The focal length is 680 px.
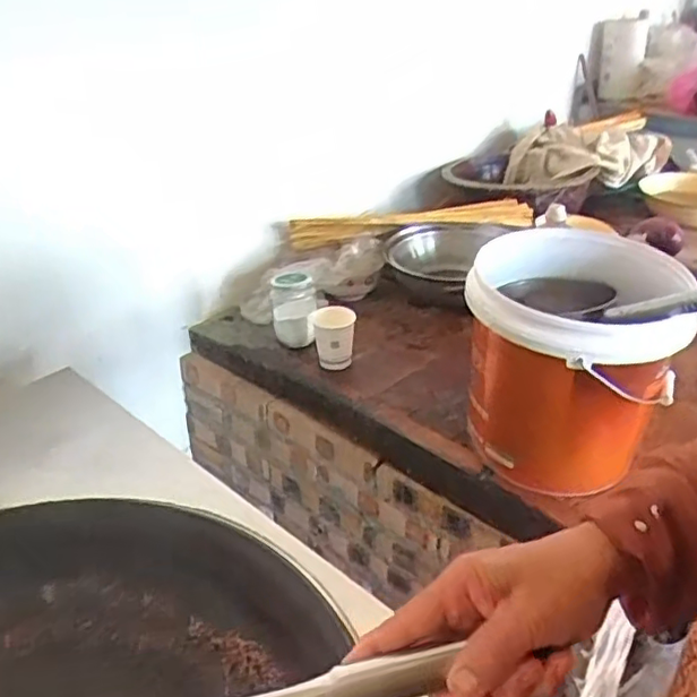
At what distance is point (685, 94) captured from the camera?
1.823m

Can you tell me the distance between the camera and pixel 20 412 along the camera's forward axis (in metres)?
0.898

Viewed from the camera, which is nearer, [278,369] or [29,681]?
[29,681]

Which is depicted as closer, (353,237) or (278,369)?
(278,369)

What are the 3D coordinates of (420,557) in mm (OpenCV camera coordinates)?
(108, 313, 1024)

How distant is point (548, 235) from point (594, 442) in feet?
0.879

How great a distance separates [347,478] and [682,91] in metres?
1.473

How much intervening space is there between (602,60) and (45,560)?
6.684 ft

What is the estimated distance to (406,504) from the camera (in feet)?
3.274

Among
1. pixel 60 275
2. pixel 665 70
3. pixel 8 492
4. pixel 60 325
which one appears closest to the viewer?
pixel 8 492

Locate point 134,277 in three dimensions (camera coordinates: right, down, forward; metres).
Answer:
(-0.340, -0.112, 1.062)

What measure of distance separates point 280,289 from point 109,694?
63.8 centimetres

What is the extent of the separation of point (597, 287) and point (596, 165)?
726mm

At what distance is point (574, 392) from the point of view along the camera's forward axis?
2.558ft

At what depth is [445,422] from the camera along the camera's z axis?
976 mm

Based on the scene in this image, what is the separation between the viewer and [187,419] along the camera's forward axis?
1356mm

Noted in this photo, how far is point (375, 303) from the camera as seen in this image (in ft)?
4.244

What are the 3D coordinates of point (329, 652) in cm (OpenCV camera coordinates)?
(-1.7, 28.2, 63.3)

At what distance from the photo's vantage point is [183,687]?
0.687 m

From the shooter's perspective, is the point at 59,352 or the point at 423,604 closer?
the point at 423,604

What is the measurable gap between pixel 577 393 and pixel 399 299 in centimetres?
56.7

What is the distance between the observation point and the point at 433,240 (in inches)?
52.93

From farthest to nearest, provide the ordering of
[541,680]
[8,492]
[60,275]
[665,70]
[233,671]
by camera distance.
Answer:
[665,70]
[60,275]
[8,492]
[233,671]
[541,680]
